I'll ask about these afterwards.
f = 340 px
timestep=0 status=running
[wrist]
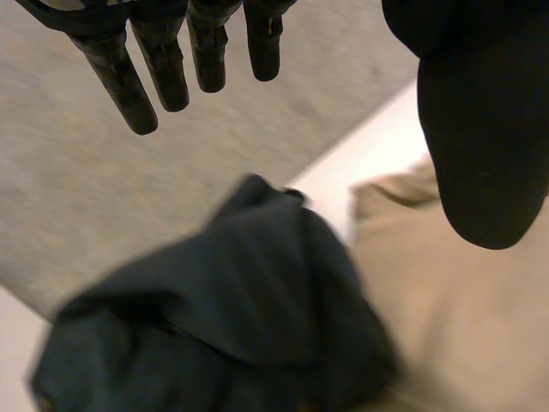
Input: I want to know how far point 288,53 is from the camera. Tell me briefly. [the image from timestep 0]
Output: About 25.2 inches.
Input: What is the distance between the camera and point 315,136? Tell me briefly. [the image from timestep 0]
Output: Maybe 27.2 inches.
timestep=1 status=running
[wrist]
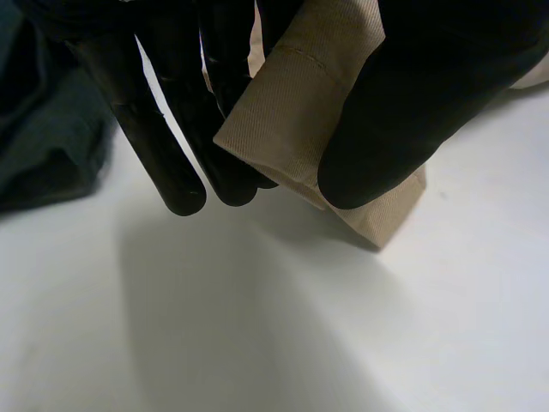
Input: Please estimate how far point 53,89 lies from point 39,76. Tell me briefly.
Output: Straight line: 0.4 inches.
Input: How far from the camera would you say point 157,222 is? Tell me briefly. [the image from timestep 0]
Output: Estimated at 24.3 inches.
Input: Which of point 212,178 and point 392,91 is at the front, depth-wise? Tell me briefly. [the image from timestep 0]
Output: Point 212,178 sits closer.
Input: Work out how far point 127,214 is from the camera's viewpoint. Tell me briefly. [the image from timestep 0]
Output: The depth is 23.5 inches.
